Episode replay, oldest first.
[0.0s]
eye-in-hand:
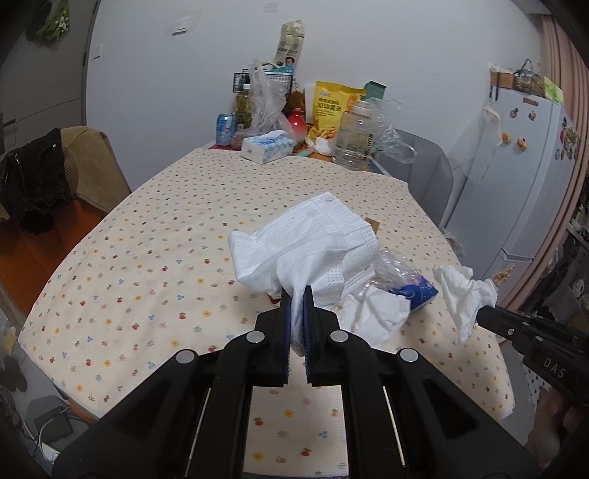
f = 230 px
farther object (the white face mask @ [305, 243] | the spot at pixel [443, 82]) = The spot at pixel [443, 82]
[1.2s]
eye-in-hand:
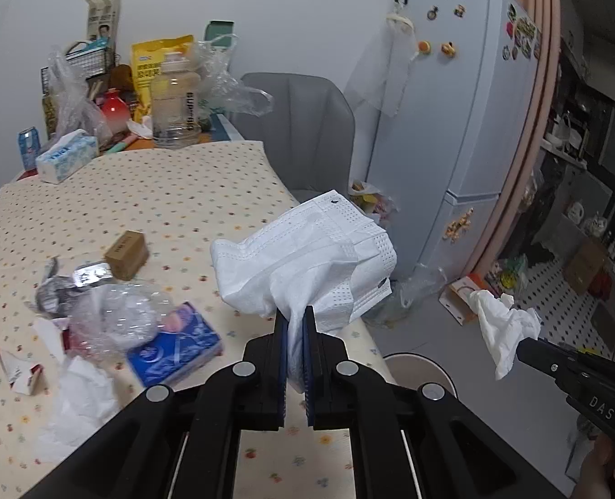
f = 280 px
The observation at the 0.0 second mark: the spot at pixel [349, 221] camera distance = 15.7 cm
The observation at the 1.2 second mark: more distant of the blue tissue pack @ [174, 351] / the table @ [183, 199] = The table
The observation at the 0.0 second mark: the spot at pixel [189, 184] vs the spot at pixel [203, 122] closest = The spot at pixel [189, 184]
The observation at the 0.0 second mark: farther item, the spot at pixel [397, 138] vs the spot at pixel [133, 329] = The spot at pixel [397, 138]
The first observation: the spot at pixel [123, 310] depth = 18.6 cm
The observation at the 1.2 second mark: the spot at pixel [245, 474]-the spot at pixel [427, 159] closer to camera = The spot at pixel [245, 474]
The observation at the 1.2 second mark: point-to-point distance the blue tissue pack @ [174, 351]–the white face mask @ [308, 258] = 13.1 cm
